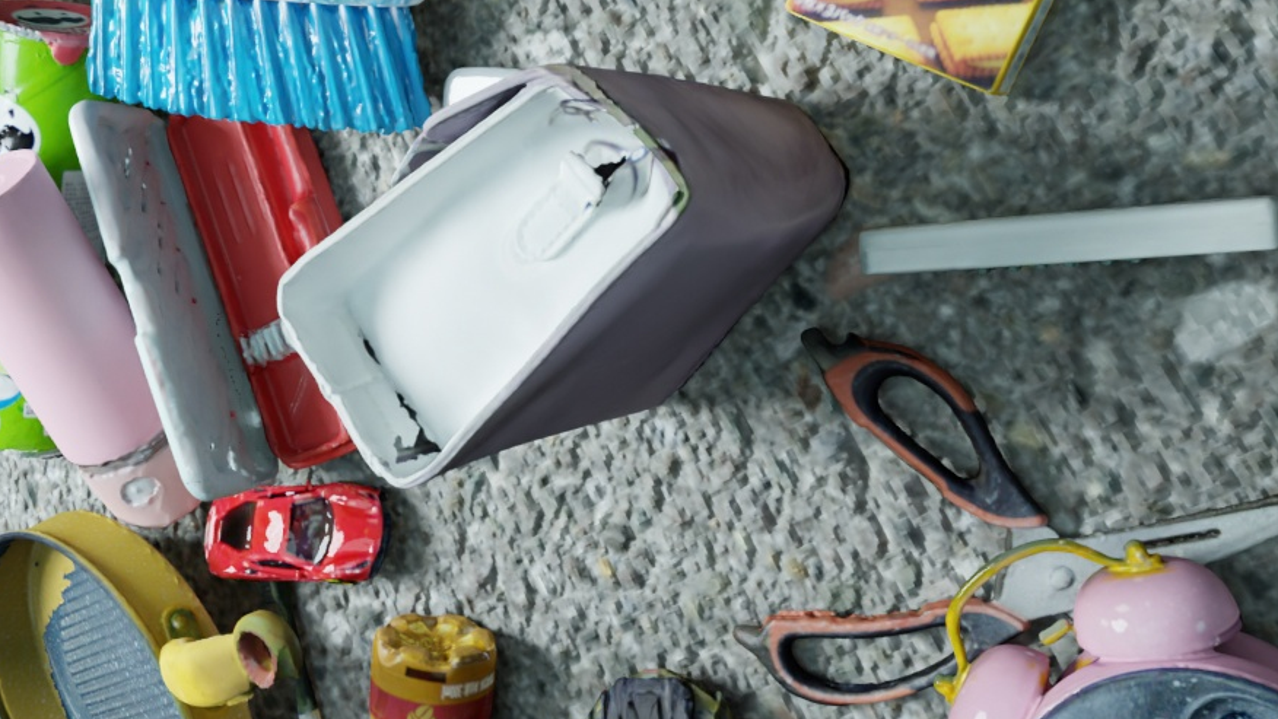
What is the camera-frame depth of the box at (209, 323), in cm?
64.2
